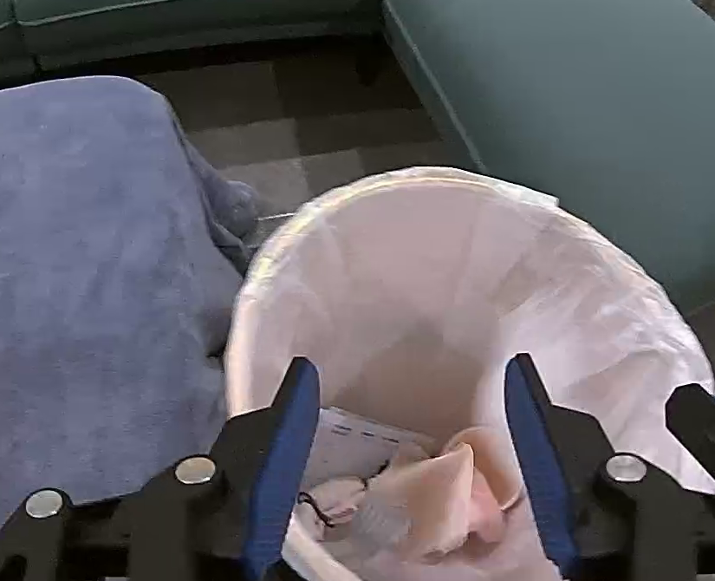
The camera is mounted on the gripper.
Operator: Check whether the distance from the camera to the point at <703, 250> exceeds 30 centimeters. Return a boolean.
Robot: true
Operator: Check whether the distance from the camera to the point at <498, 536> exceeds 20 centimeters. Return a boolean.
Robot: true
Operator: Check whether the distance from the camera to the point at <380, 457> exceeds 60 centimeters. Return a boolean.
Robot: false
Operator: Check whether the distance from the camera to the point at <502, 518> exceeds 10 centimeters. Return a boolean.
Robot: true
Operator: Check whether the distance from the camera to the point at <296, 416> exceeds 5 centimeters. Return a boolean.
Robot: true
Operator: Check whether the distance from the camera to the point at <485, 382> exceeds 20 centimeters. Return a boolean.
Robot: true
